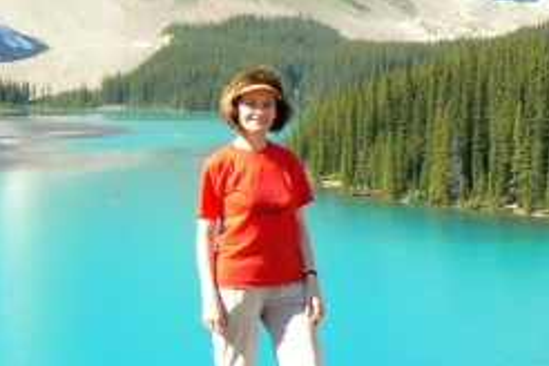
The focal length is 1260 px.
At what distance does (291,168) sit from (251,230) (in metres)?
0.66

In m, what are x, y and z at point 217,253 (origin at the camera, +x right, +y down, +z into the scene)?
(-0.48, 0.59, 10.90)

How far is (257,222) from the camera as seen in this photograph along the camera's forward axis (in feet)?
35.2

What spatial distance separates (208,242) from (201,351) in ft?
114

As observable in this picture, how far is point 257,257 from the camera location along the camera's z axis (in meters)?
10.7

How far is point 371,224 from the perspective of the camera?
78612mm

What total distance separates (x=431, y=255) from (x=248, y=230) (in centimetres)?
5662

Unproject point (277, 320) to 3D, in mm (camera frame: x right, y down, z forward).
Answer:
(35, 1170, 10919)

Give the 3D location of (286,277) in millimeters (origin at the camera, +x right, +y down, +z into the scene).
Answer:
(110, 805, 10844)

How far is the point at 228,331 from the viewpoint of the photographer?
10771 millimetres

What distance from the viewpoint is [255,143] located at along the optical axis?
10.9m

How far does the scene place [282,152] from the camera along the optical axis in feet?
35.7

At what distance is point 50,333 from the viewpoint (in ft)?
158

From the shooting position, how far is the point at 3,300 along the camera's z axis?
55428 millimetres

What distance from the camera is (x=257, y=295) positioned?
10.8 m

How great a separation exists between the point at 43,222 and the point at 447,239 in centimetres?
2496
